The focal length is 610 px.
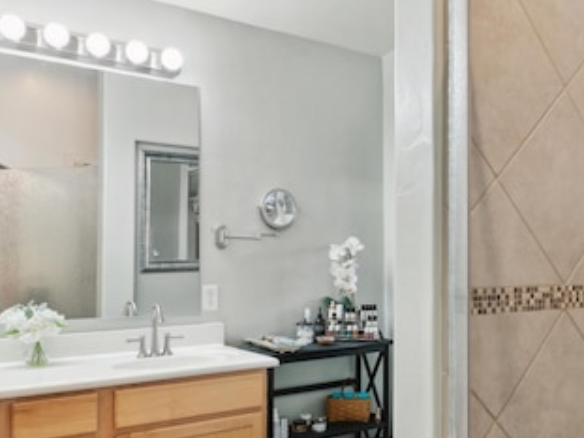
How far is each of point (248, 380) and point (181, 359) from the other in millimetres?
340

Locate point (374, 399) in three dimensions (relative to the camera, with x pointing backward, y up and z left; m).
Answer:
(-3.07, -0.93, -0.43)

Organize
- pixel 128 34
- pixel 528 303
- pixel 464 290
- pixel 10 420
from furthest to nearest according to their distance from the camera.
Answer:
1. pixel 128 34
2. pixel 10 420
3. pixel 528 303
4. pixel 464 290

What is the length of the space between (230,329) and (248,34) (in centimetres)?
142

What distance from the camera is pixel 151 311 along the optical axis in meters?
2.73

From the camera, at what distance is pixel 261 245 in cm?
302

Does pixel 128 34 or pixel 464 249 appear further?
pixel 128 34

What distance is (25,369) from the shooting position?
2325 millimetres

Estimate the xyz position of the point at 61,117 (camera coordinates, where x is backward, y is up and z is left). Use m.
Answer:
(-2.69, 0.41, 0.93)

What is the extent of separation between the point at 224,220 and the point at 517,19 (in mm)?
1956

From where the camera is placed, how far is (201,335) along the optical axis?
280 cm

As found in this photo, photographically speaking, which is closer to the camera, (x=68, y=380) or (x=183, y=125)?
(x=68, y=380)

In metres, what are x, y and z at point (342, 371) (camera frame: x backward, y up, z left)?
(-3.16, -0.80, -0.27)

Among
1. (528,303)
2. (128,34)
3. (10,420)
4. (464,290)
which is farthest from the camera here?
(128,34)

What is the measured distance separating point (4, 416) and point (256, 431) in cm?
87

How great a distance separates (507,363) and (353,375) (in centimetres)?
213

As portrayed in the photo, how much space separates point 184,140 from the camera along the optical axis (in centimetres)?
289

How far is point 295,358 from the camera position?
269 cm

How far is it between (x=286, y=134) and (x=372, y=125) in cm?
56

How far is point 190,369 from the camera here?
2241 mm

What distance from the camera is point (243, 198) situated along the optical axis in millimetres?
3001

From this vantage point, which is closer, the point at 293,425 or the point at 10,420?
the point at 10,420

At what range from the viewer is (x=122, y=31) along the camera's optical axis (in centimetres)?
283
